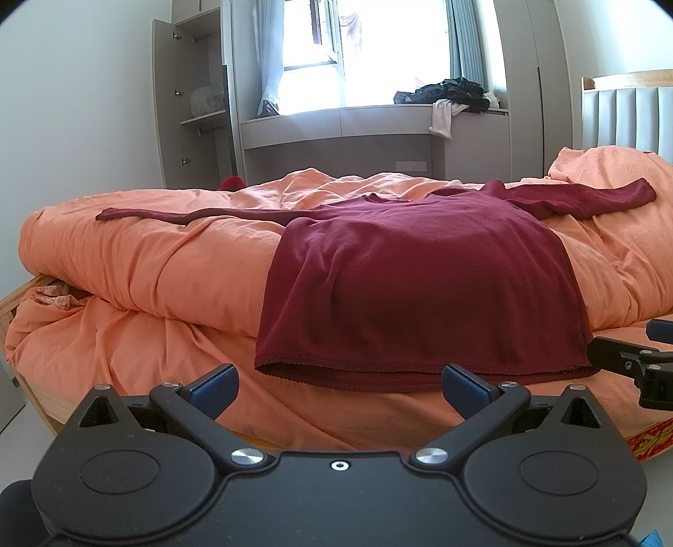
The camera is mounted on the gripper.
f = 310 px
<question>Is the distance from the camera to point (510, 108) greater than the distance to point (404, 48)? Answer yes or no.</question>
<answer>no</answer>
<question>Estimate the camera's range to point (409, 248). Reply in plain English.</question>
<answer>I'd say 13.0 in.</answer>
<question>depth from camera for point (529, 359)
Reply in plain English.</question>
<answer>Roughly 11.3 in.</answer>
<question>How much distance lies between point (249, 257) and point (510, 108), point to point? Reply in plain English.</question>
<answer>It comes to 80.9 in.</answer>
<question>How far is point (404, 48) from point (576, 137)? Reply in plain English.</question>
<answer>They're about 63.7 in apart.</answer>
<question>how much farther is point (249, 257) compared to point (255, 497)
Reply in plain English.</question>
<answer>About 12.0 in further away.</answer>
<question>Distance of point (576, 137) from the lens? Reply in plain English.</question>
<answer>Close to 59.6 in.</answer>
